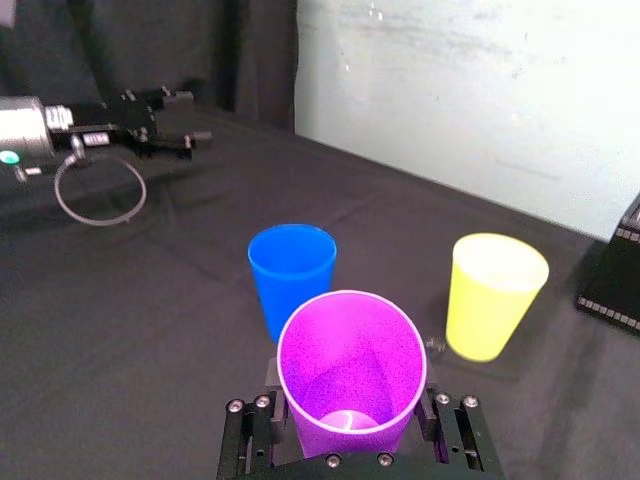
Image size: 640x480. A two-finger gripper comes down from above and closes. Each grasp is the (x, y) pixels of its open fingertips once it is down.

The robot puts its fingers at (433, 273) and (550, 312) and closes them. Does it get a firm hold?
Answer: Yes

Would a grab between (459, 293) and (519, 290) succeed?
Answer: No

